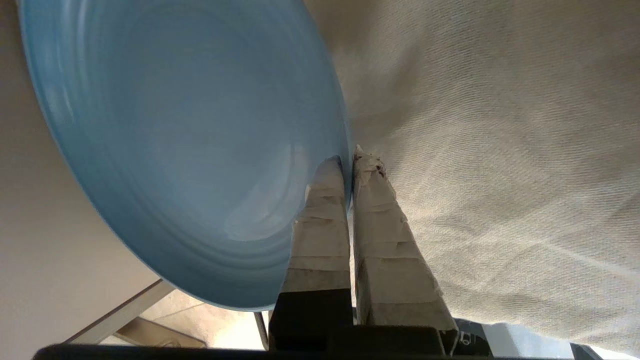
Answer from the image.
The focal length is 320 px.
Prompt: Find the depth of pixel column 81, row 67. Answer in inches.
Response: The depth is 7.1 in.

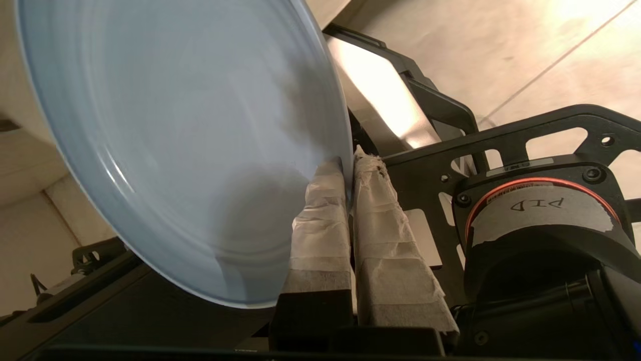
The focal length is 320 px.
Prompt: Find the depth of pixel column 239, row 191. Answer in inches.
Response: The depth is 8.1 in.

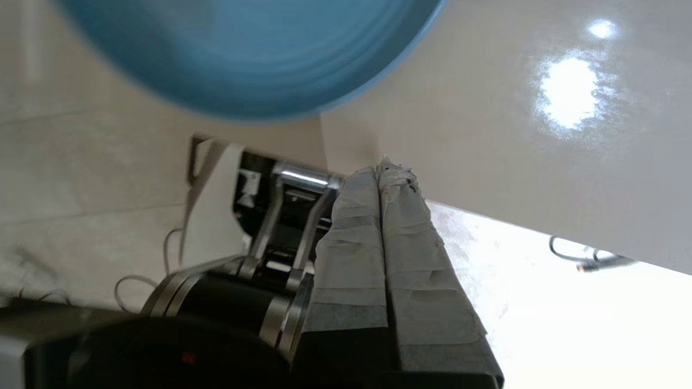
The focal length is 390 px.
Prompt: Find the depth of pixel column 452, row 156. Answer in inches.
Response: The depth is 9.3 in.

